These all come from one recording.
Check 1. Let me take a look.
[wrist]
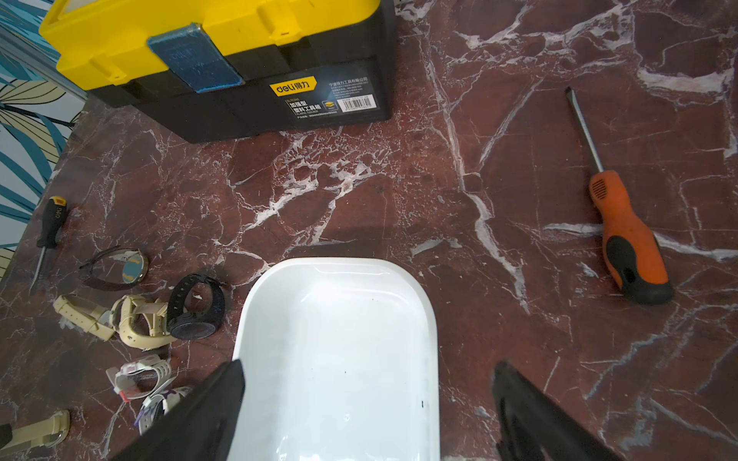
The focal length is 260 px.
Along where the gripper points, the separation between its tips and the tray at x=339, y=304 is fourteen centimetres.
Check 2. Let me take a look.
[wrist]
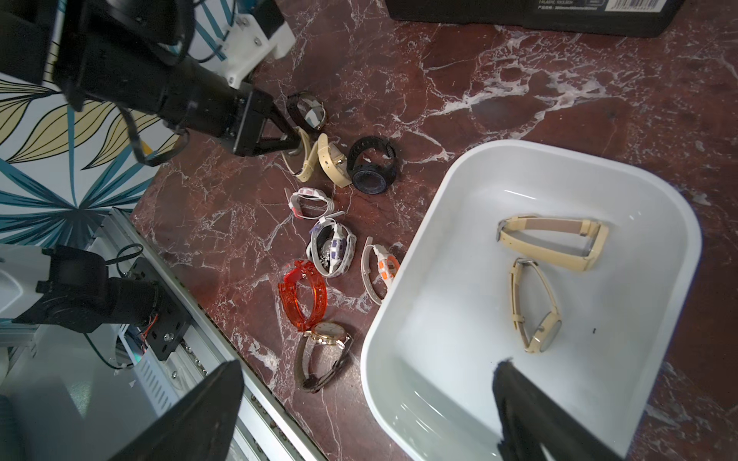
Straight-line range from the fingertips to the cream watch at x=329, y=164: twenty-four centimetres.
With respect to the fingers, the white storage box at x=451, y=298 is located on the right.
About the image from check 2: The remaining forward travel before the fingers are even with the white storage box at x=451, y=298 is fourteen centimetres.
